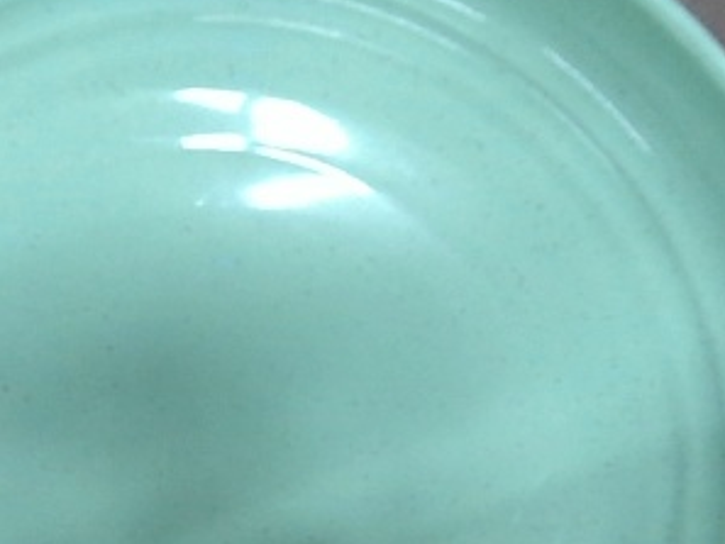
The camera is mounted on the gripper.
Input: Checking: how far is the mint green plate seen at (189, 293) from my camera right now? A rough figure will do. Don't use digits.
Output: One hundred forty-six millimetres
Input: How far does point (443, 508) lie from the point of view of this shot? A rough figure will do. Don't use digits.
Output: One hundred fifty-two millimetres
Input: How far away does point (535, 223) sit from the point where this was shot? A rough figure will do. Don't use digits.
Output: One hundred forty-eight millimetres
Input: Give me the depth of point (150, 201). A rough figure will do. Don't use digits.
Output: One hundred forty-five millimetres
